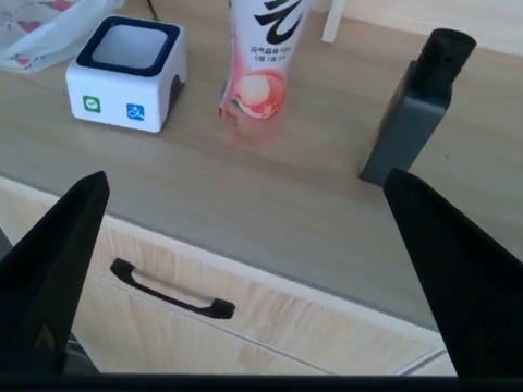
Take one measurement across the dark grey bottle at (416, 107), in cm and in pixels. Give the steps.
True size ≈ 13.8 cm
Opposite edges: (378, 185), (455, 31)
Size in the image = √((455 - 378)² + (185 - 31)²) = 172 px
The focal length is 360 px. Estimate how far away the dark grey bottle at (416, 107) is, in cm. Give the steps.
Distance = focal length × true size / size in the image = 360 × 13.8 / 172 = 28.9 cm
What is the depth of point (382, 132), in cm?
30.0
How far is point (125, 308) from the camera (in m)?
0.488
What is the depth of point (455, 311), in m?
0.089
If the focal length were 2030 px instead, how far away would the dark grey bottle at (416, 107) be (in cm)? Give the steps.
Distance = focal length × true size / size in the image = 2030 × 13.8 / 172 = 162.9 cm
